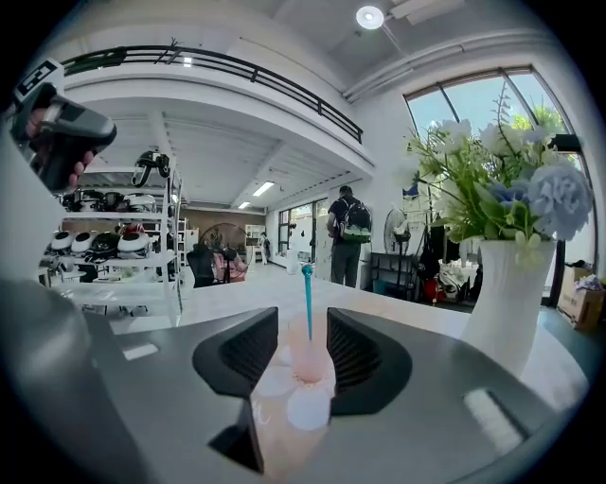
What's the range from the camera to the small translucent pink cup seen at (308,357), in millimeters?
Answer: 229mm.
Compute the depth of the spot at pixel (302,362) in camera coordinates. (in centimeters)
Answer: 21.6cm.
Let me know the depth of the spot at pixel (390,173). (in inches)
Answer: 96.5in.
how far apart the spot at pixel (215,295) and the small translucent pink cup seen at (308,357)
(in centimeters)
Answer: 46.0cm.
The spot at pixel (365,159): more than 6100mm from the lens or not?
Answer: No.
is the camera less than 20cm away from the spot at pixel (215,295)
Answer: No.
